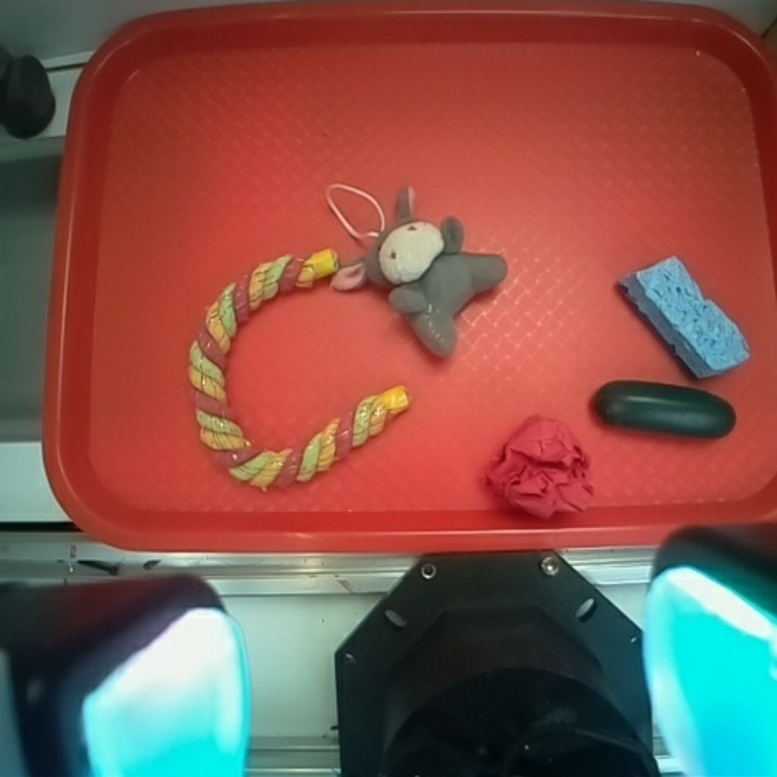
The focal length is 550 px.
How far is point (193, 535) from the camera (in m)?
0.267
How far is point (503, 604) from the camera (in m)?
0.265
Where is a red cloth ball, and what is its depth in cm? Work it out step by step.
Pixel: (541, 470)
Edge pixels: (510, 439), (581, 510)
Size in the image = √((581 - 510)² + (510 - 439)²) = 100 px
Physical size ≈ 4.7 cm
Distance from the camera = focal length × physical size / size in the image = 550 × 4.7 / 100 = 25.9 cm
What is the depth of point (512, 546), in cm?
26.8
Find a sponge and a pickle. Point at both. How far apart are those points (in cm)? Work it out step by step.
Sponge: pixel (687, 314), depth ≈ 28.7 cm
Pickle: pixel (662, 409), depth ≈ 28.0 cm
Gap across the image ≈ 5.3 cm
Depth gap = 28.7 - 28.0 = 0.7 cm
Distance = √(gap across the image² + depth gap²) = √(5.3² + 0.7²) = 5.3 cm
